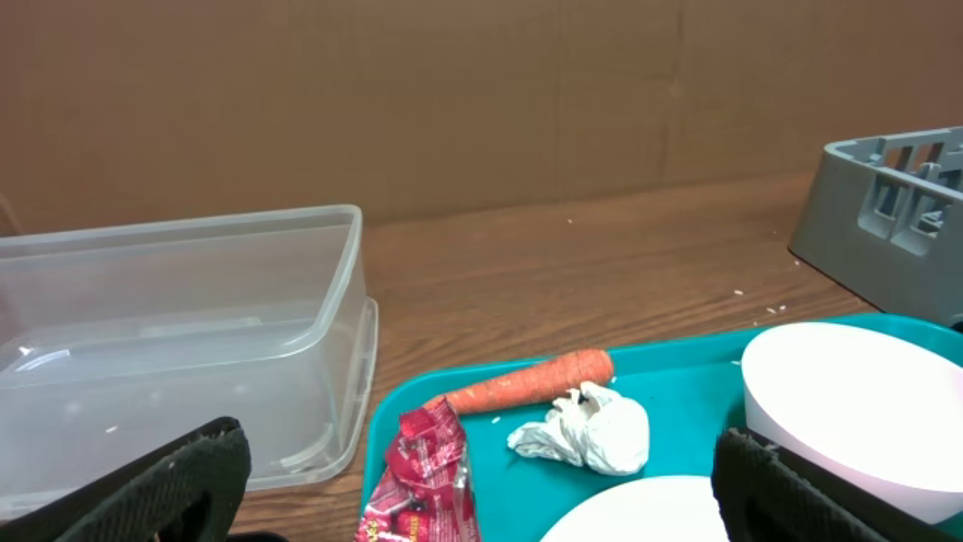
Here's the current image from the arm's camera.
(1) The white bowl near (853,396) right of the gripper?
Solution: yes
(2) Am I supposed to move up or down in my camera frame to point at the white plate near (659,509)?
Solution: down
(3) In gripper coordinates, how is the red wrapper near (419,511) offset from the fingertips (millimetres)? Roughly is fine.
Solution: 31 mm left, 142 mm down, 95 mm forward
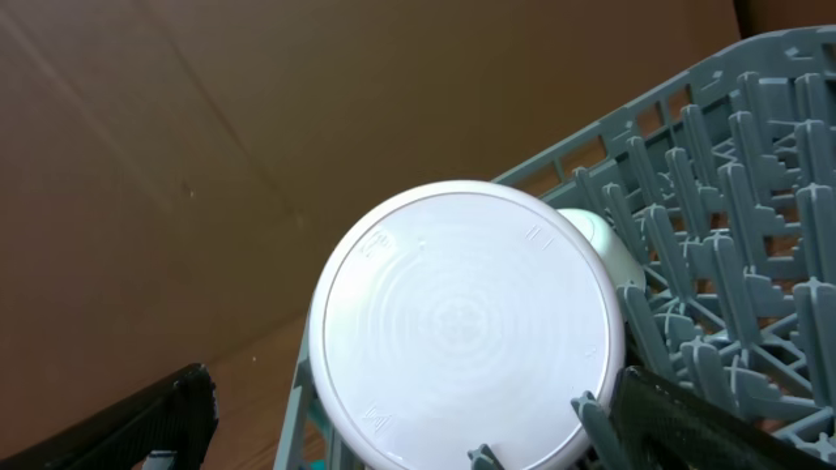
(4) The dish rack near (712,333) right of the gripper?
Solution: yes
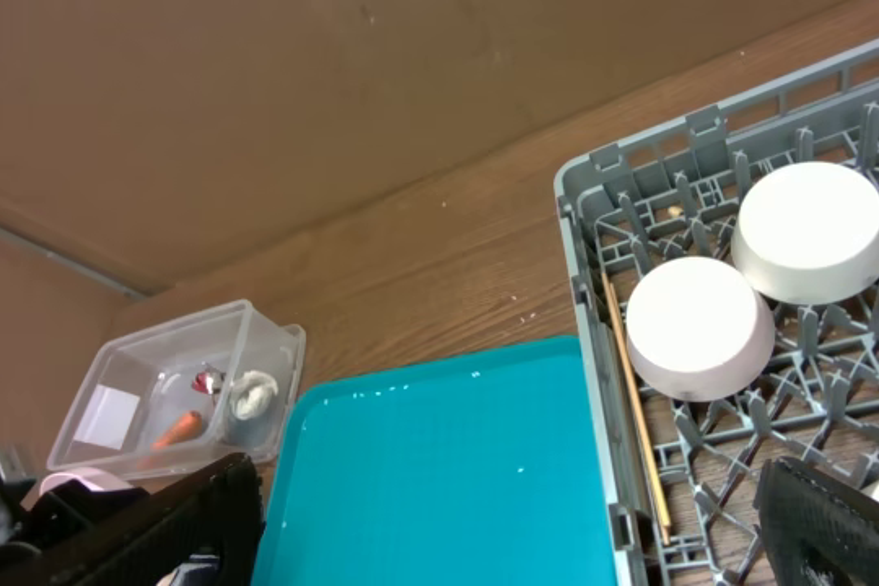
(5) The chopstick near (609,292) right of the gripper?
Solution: yes
